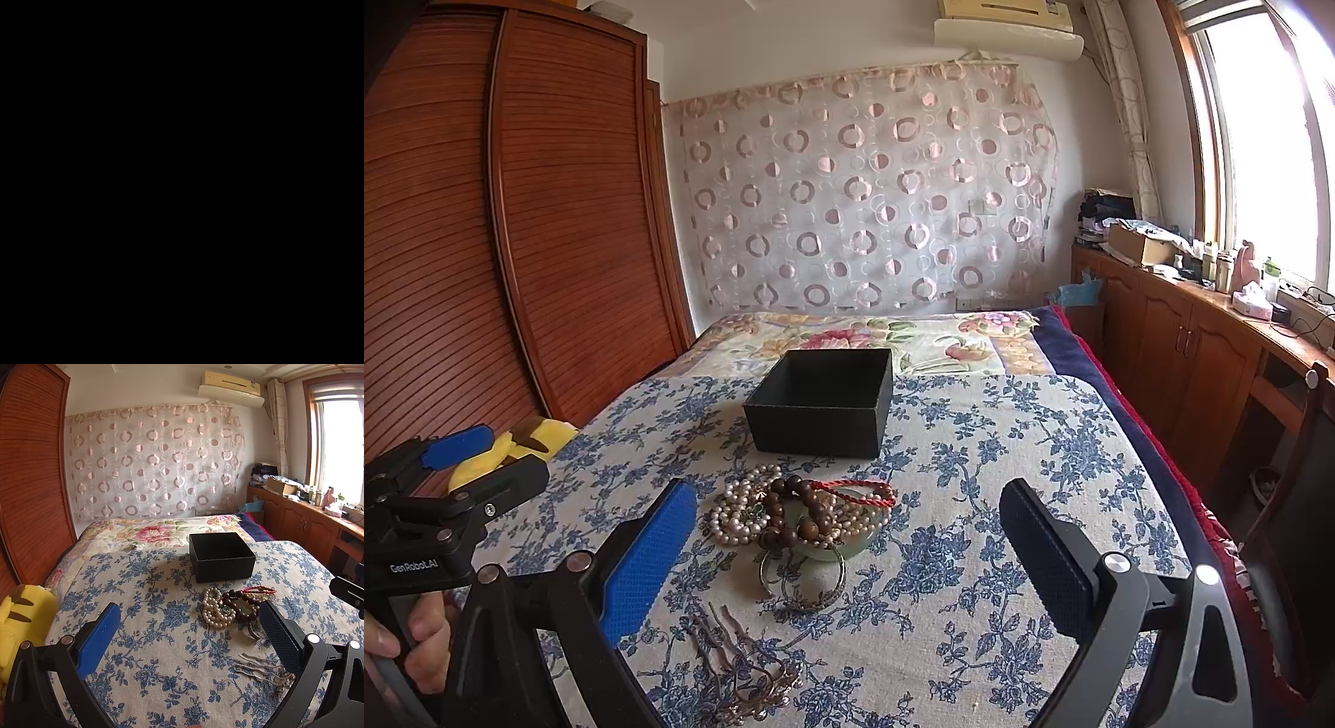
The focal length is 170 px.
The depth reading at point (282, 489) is 156.6 cm.
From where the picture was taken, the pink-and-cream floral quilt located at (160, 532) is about 132.7 cm away.
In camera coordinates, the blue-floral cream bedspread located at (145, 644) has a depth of 23.0 cm.
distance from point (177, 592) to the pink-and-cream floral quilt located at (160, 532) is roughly 102.3 cm
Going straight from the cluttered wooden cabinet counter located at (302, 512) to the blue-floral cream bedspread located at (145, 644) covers 168.2 cm.
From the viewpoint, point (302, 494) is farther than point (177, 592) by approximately 118.6 cm.
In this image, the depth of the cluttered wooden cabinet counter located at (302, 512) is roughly 131.7 cm.
